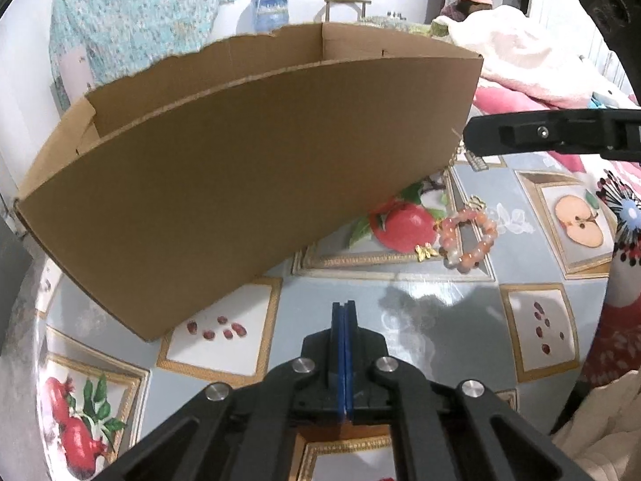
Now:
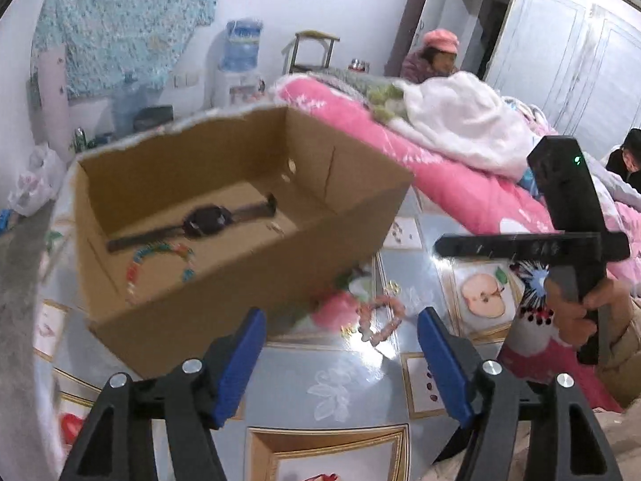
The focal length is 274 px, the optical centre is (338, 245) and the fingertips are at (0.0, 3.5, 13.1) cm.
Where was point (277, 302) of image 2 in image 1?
[326, 218]
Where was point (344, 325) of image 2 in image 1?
[419, 245]
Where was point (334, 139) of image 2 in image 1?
[381, 40]
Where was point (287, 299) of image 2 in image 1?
[338, 214]
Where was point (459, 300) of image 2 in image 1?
[555, 223]
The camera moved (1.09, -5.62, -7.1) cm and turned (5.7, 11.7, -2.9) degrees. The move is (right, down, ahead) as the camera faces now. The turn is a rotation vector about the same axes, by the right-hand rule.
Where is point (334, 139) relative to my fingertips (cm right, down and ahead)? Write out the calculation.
Match in image 1: (381, 40)
Lens distortion: too large to triangulate
Depth by eye ≈ 31.7 cm
Right of the camera ≈ -0.5 cm
Down from the camera ≈ -13.0 cm
From the fingertips = (right, down, depth) − fingertips = (-0.5, -13.0, 31.7) − (0.0, 3.5, 13.1) = (-0.5, -16.5, 18.6) cm
If I closed now, would that point be between the fingertips? no
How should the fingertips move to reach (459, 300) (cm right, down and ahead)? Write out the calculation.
Match in image 1: (555, 223)
Lens distortion: too large to triangulate
Depth by eye ≈ 30.3 cm
Right of the camera ≈ 14.7 cm
Down from the camera ≈ 6.6 cm
From the fingertips = (right, down, depth) − fingertips = (14.7, 6.6, 30.3) − (0.0, 3.5, 13.1) = (14.7, 3.1, 17.2) cm
If I closed now, would that point be between the fingertips? no
